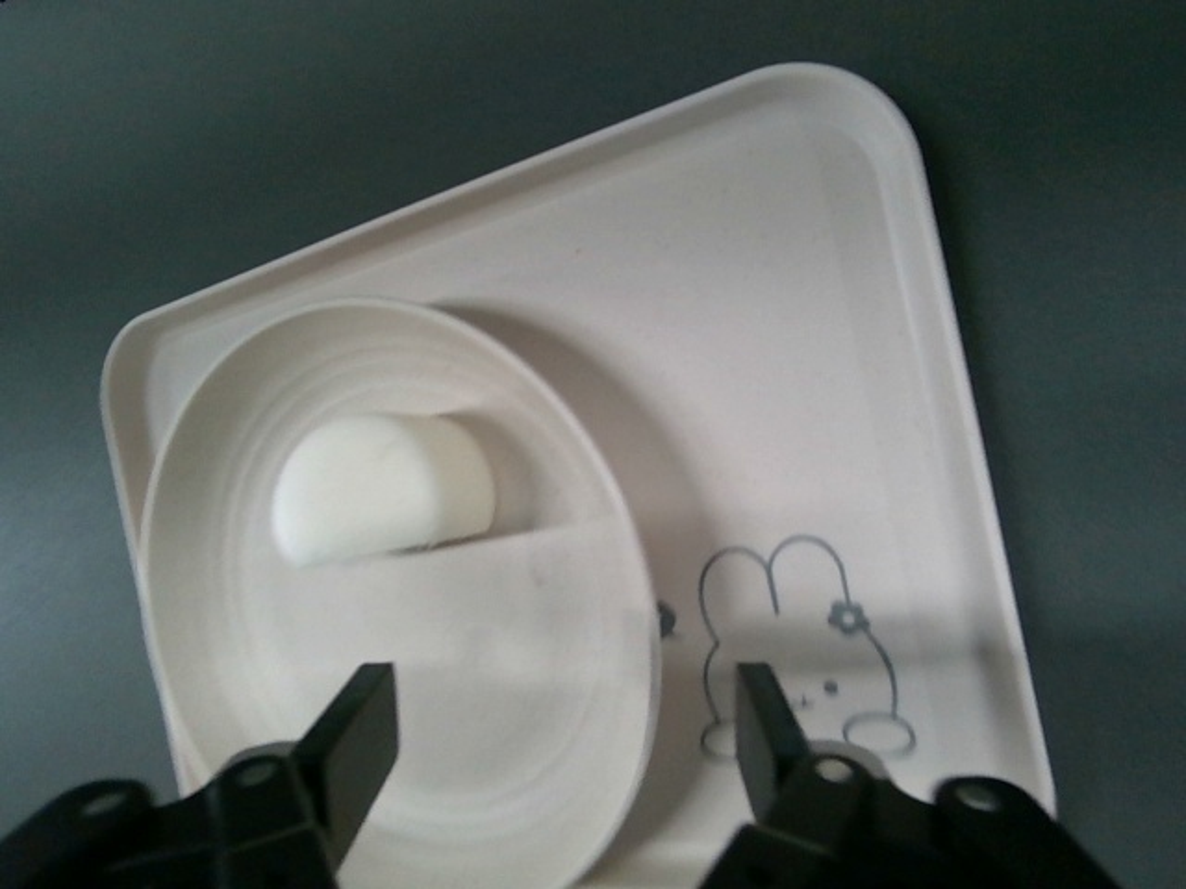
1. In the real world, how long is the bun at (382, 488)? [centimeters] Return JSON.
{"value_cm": 6.2}
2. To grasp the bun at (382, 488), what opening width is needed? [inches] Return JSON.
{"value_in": 1.5}
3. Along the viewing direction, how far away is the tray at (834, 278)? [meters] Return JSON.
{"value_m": 0.184}
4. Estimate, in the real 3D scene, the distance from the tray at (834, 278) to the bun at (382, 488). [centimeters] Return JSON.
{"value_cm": 13.3}
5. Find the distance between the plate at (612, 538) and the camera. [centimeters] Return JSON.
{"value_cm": 21.2}
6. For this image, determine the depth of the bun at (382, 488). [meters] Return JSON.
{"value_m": 0.197}
